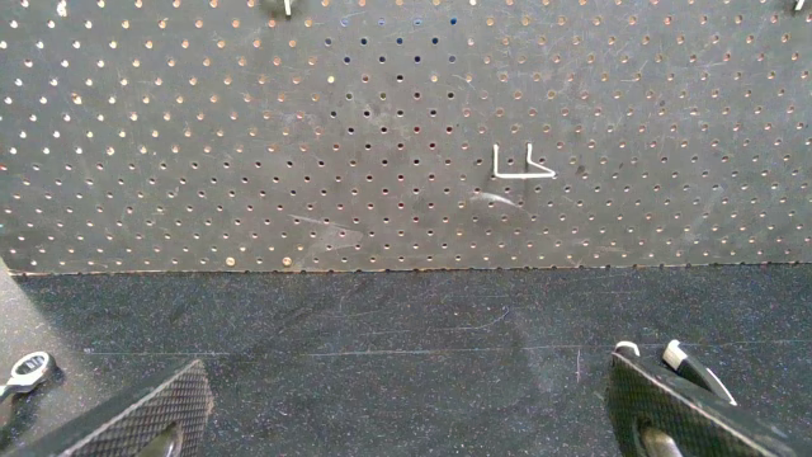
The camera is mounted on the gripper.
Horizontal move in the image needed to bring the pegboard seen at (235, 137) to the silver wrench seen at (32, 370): left.
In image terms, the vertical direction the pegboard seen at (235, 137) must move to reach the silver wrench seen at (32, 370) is down.
